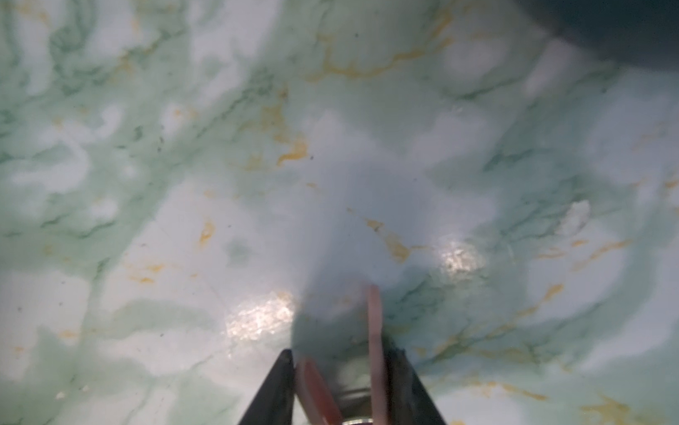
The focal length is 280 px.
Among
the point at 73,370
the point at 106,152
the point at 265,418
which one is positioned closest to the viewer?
the point at 265,418

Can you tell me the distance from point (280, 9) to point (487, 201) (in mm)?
77

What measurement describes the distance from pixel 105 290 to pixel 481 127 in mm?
134

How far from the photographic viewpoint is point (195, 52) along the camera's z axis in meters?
0.08

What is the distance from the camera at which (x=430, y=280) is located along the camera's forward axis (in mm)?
91

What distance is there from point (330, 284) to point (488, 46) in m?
0.08

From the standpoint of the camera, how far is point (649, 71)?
2.87 inches

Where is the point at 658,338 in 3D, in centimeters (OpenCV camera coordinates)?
(10.2, 3.8, 9.2)

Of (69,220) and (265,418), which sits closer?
(265,418)

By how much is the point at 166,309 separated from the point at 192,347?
0.055 ft

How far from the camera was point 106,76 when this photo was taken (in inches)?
3.17

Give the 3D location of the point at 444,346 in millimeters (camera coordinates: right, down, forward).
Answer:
(36, 42, 97)

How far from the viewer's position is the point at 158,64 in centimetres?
7.9

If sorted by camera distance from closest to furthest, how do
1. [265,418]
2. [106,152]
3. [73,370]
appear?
[265,418] → [106,152] → [73,370]

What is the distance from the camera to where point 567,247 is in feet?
0.28

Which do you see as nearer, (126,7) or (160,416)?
(126,7)

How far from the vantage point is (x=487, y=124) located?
0.257ft

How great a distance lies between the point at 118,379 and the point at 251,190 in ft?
0.30

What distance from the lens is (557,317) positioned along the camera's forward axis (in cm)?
9.2

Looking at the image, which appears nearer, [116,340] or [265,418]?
[265,418]

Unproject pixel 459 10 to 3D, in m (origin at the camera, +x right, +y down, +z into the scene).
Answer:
(0.031, -0.049, 0.072)

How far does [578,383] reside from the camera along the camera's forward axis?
3.83 inches

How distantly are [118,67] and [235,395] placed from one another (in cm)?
11.1
